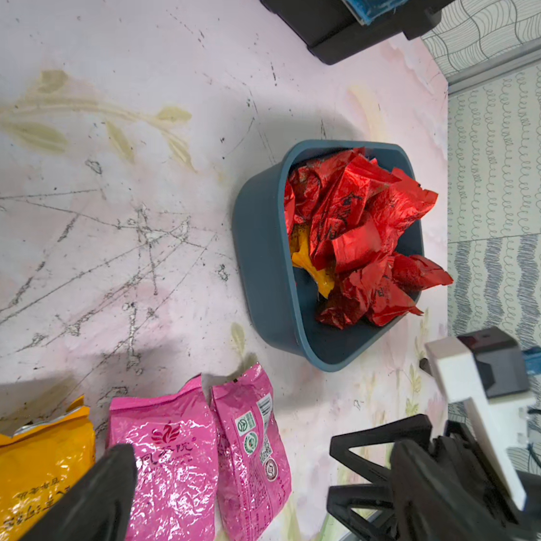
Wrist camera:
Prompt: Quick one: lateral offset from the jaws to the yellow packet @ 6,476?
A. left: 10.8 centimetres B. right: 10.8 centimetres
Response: A

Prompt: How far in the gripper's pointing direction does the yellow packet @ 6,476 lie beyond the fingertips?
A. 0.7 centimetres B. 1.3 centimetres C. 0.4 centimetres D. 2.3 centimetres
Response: D

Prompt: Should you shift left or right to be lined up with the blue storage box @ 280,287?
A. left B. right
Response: B

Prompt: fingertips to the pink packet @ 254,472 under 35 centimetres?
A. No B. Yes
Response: B

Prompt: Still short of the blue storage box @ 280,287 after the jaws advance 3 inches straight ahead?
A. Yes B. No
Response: A

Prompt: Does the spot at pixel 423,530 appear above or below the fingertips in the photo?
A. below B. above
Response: A

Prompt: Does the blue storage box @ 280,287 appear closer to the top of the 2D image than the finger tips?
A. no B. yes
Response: B

